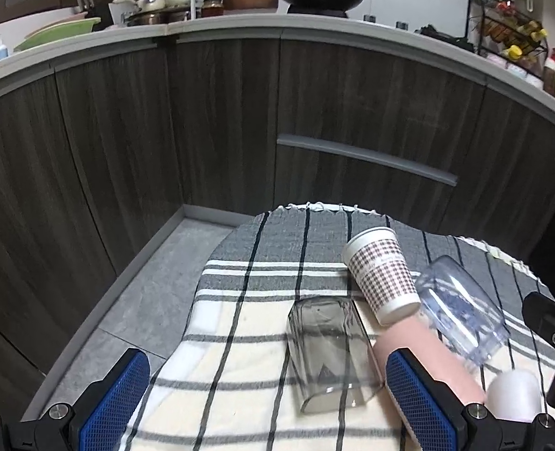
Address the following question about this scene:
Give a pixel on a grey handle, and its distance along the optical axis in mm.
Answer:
(364, 158), 858 mm

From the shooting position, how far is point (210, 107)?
35.42 inches

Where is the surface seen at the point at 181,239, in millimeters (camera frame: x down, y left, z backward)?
(50, 393, -1139)

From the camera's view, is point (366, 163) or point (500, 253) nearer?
point (500, 253)

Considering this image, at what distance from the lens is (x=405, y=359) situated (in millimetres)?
92

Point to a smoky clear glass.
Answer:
(330, 354)

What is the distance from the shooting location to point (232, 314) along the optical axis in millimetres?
294

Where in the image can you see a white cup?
(514,394)

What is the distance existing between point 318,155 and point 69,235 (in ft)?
2.511

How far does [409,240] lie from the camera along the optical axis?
41.9 centimetres

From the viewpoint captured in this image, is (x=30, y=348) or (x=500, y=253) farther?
(x=30, y=348)

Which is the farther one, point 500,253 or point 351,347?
point 500,253

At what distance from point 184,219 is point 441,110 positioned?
1079mm

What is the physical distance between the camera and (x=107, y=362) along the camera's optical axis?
0.679 m

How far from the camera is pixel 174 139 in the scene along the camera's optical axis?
0.997 m

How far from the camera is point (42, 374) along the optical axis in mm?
502

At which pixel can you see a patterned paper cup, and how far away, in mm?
(382, 273), 285 mm

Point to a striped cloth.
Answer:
(224,419)

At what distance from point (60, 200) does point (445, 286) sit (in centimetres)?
78.6

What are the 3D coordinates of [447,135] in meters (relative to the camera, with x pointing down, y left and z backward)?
(-0.287, -0.506, -0.730)

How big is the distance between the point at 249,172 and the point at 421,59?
68.4cm

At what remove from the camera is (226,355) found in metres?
0.254

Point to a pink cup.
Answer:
(431,363)
